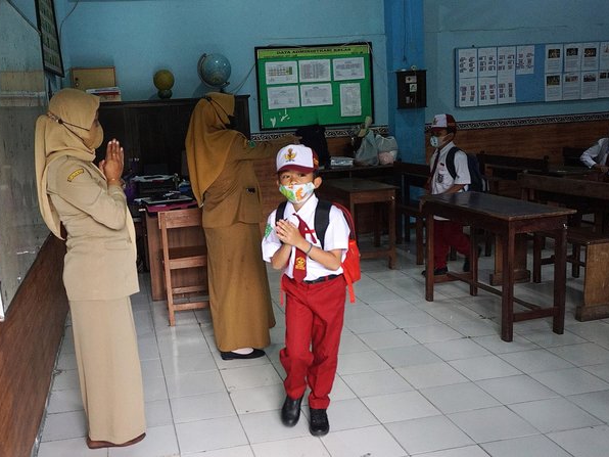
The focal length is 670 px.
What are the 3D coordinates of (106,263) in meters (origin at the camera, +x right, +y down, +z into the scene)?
(-0.82, 0.14, 2.76)

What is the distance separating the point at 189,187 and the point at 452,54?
3645 millimetres

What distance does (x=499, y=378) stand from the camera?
3541mm

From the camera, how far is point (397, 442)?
9.56ft

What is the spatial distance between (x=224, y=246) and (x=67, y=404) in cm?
121

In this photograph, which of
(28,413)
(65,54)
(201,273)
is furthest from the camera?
(65,54)

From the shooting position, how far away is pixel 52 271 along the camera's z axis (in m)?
4.27

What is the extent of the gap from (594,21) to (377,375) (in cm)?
604

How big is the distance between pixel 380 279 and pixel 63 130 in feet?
11.4

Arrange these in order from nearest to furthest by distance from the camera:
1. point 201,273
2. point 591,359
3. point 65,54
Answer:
point 591,359, point 201,273, point 65,54

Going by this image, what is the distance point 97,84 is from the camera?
634 cm

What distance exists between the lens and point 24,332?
2.90 meters

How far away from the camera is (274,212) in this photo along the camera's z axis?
2.94 meters

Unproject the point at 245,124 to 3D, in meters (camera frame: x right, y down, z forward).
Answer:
(-0.57, -1.01, 6.47)

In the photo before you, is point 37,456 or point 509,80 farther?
point 509,80

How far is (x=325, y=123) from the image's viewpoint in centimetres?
719

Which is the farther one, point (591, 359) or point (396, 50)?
point (396, 50)

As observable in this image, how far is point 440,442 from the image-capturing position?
2893mm

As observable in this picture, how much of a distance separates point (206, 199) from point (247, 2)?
353 centimetres

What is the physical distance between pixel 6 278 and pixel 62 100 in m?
0.77

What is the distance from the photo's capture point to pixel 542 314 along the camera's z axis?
13.8 ft

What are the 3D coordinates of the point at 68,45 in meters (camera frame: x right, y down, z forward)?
(-2.26, -1.75, 6.41)

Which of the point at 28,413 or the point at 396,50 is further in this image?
the point at 396,50
